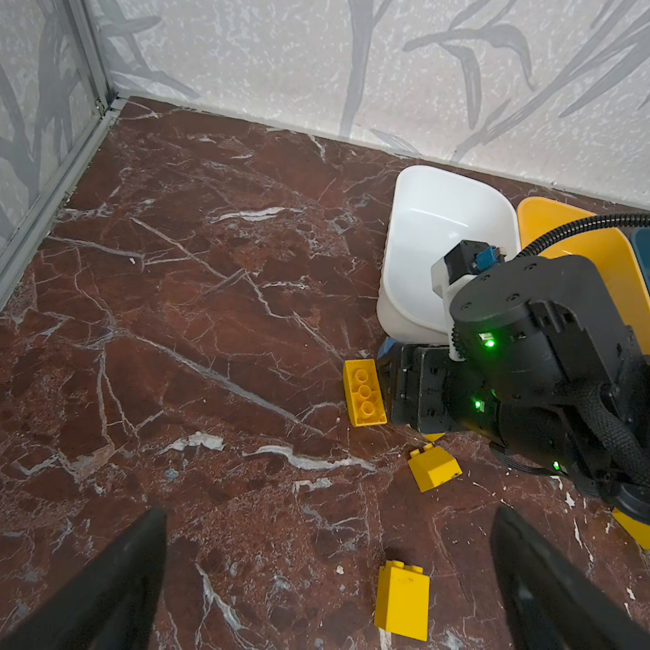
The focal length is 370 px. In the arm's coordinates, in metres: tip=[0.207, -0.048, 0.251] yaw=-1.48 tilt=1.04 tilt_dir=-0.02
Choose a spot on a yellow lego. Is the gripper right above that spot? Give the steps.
Yellow lego: pixel (403, 585)
Spot straight below the gripper: (268, 559)
Offset right in the picture ≈ 0.103 m
Offset up in the picture ≈ -0.018 m
Picture right, in the arm's axes = (cos(yaw), sin(yaw)) = (cos(-1.48), sin(-1.48)) = (0.091, -0.996)
Picture up, in the arm's axes = (-sin(yaw), cos(yaw)) = (0.996, 0.091)
Move = offset right × picture right + offset up × picture up = 0.103 × (0.091, -0.996) + (-0.018) × (0.996, 0.091) = (-0.009, -0.104) m
Goal = tip + move = (0.207, -0.048) + (-0.009, -0.104) = (0.198, -0.152) m
Distance to move = √((-0.009)² + (-0.104)²) = 0.104 m
Lined up (within 0.02 m)? 0.104 ≥ 0.02, so no
